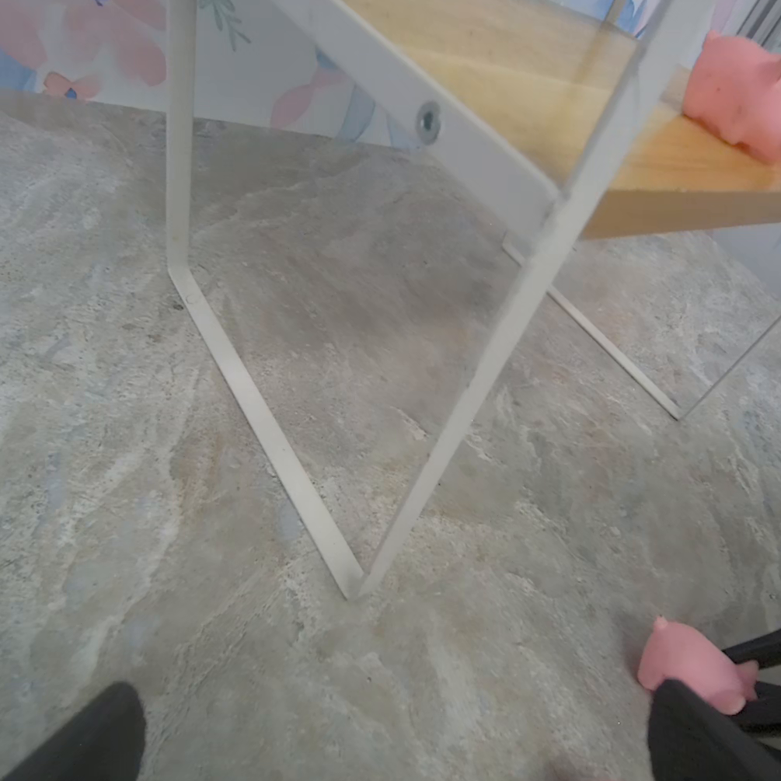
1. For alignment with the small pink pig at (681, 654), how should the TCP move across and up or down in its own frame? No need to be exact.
right by 12 centimetres / down by 9 centimetres
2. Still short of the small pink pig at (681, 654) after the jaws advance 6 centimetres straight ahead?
yes
